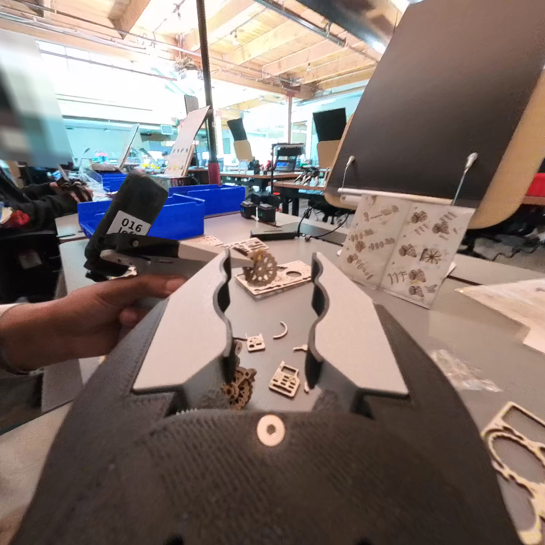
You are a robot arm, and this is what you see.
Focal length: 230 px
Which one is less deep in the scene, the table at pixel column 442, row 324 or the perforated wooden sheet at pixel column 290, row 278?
the table
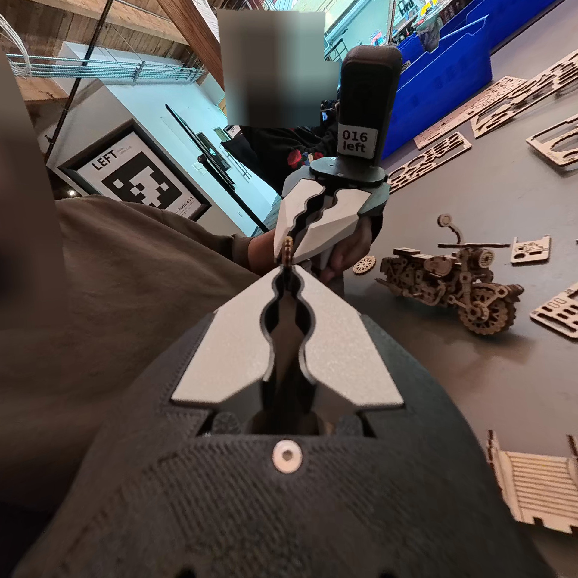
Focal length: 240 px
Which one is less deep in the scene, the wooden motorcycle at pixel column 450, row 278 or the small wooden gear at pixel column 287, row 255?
the small wooden gear
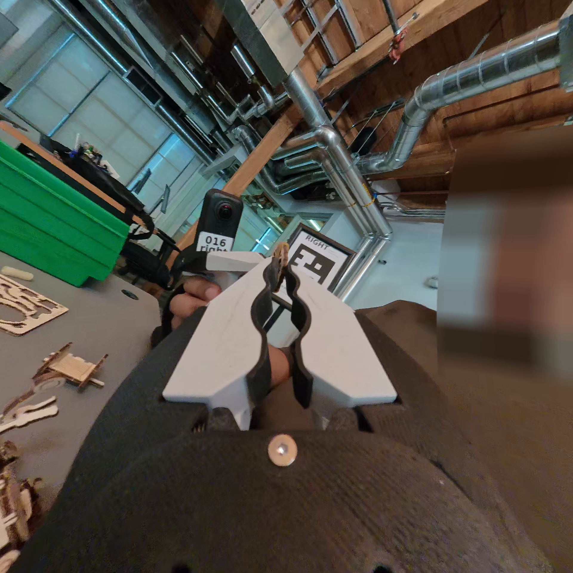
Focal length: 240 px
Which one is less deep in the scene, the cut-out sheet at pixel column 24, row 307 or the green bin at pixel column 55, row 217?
the cut-out sheet
